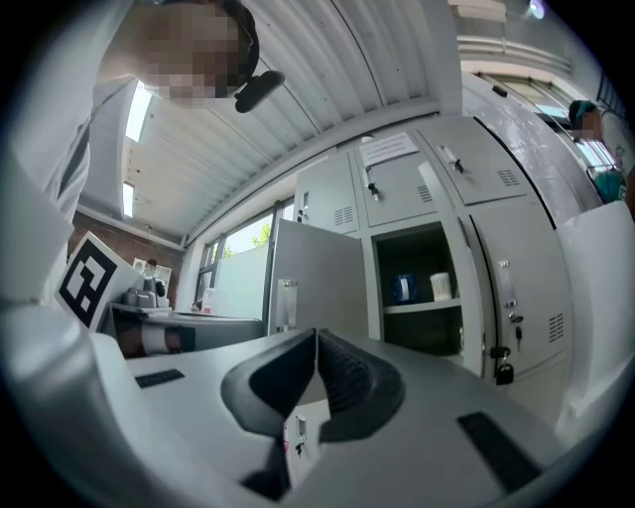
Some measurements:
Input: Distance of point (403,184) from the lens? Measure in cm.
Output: about 42.1 centimeters
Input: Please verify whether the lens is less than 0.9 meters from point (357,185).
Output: yes
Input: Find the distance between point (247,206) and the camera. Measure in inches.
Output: about 81.0 inches
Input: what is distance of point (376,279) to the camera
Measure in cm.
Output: about 38.9 centimeters
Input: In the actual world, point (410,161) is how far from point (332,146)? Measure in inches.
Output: about 49.0 inches
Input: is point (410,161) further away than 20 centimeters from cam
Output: yes
